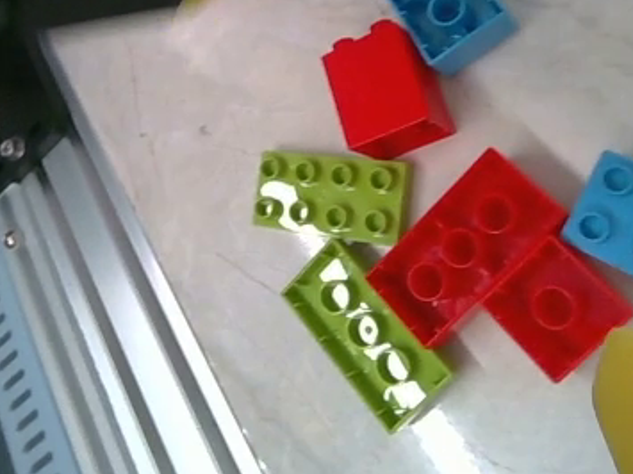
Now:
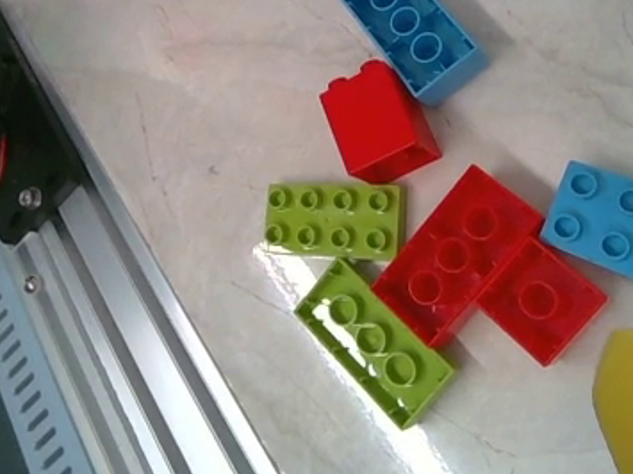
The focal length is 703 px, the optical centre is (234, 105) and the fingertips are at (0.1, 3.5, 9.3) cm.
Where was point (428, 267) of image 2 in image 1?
[431, 259]
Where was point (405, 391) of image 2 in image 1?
[397, 390]
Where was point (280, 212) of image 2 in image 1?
[273, 184]
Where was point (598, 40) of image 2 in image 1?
out of view
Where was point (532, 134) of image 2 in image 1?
[562, 115]
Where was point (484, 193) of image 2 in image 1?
[500, 181]
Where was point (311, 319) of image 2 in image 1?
[299, 303]
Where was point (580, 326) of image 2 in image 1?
[600, 341]
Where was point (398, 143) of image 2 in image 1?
[407, 117]
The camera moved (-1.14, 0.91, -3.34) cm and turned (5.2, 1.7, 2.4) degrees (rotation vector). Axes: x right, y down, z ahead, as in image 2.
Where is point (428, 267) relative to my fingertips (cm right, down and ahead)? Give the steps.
Match in image 1: (431, 259)
Lens distortion: small
Without the rotation = (431, 259) rotated by (-5.2, -1.7, -2.4) degrees = (421, 318)
Disparity in y = 318 - 267 = 51 px
Pixels from centre = 318 - 105 = 213 px
Depth = (focal length * move down - pixels from centre * move ahead) / disparity = (703 * 0.91 - 213 * (-3.34)) / 51 = (639.73 - (-711.42)) / 51 = 1351.15 / 51 = 26.5 cm
Right of the camera = (x - centre x) * depth / focal length = (428 - 234) * 26.5 / 703 = 7.3 cm
Down from the camera = (y - centre y) * depth / focal length = (267 - 105) * 26.5 / 703 = 6.1 cm
Offset = (right, down, depth) - fingertips = (7.3, 6.1, 26.5) - (0.1, 3.5, 9.3) = (7.2, 2.6, 17.2) cm
Would the fingertips close on that exact spot? no
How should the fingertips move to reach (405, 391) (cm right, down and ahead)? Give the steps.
Match in image 1: (397, 390)
Lens distortion: small
Without the rotation = (397, 390) rotated by (-5.2, -1.7, -2.4) degrees = (395, 458)
Disparity in y = 458 - 391 = 67 px
Pixels from centre = 458 - 105 = 353 px
Depth = (focal length * move down - pixels from centre * move ahead) / disparity = (703 * 0.91 - 353 * (-3.34)) / 67 = (639.73 - (-1179.02)) / 67 = 1818.75 / 67 = 27.1 cm
Right of the camera = (x - centre x) * depth / focal length = (405 - 234) * 27.1 / 703 = 6.6 cm
Down from the camera = (y - centre y) * depth / focal length = (391 - 105) * 27.1 / 703 = 11.0 cm
Offset = (right, down, depth) - fingertips = (6.6, 11.0, 27.1) - (0.1, 3.5, 9.3) = (6.5, 7.5, 17.8) cm
Would the fingertips close on that exact spot? no
